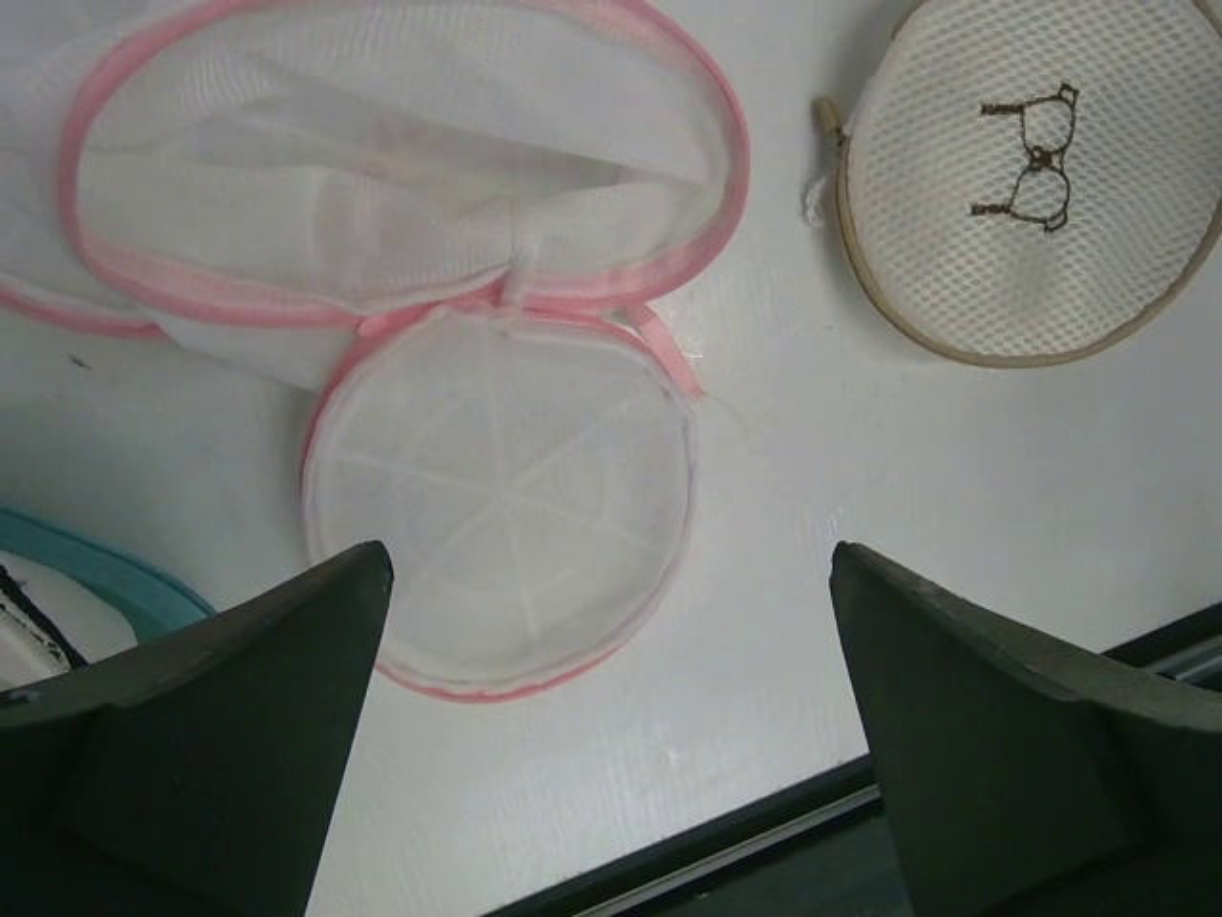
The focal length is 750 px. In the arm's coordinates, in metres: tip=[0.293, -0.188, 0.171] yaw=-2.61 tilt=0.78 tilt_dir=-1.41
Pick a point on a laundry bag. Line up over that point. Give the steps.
Laundry bag: pixel (1028, 182)
Where the gripper would land: (484, 451)
Error right in the picture ≈ 0.214 m
Error up in the picture ≈ 0.105 m
Picture right, in the arm's axes = (cos(yaw), sin(yaw)) = (cos(-2.61), sin(-2.61)) = (-0.862, -0.507)
Picture up, in the arm's axes = (-sin(yaw), cos(yaw)) = (0.507, -0.862)
Move = error right × picture right + error up × picture up = 0.214 × (-0.862, -0.507) + 0.105 × (0.507, -0.862) = (-0.131, -0.199) m
Target = tip + move = (0.293, -0.188) + (-0.131, -0.199) = (0.162, -0.387) m
Length of the move = √((-0.131)² + (-0.199)²) = 0.238 m
Lined up to begin with (within 0.02 m)? 0.238 ≥ 0.02, so no
